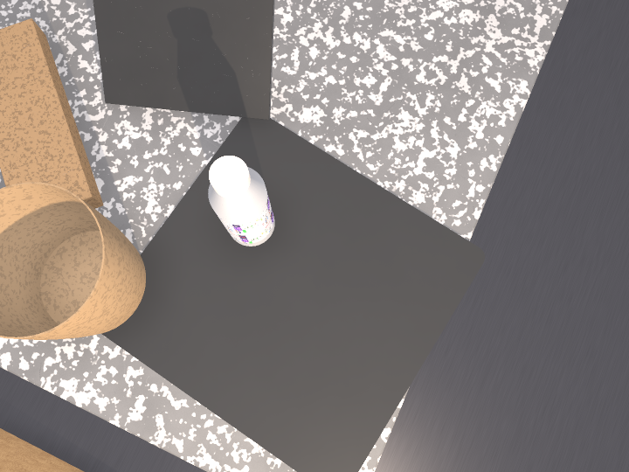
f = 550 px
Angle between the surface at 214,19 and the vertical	46°
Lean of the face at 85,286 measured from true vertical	90°
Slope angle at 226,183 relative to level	0°
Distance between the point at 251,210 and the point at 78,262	9 inches
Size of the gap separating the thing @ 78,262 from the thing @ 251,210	3 inches
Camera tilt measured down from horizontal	78°
